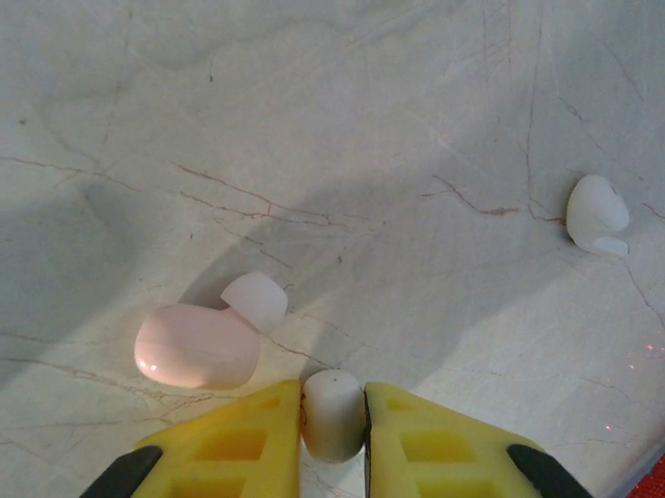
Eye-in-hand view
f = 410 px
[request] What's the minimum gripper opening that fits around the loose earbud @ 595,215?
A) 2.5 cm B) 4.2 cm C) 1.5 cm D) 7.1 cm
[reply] C) 1.5 cm
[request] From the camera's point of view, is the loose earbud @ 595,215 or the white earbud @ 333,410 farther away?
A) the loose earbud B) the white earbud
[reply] A) the loose earbud
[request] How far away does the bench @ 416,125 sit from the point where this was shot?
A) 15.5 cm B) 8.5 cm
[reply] B) 8.5 cm
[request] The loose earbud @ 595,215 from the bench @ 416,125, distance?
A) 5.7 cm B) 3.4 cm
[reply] A) 5.7 cm
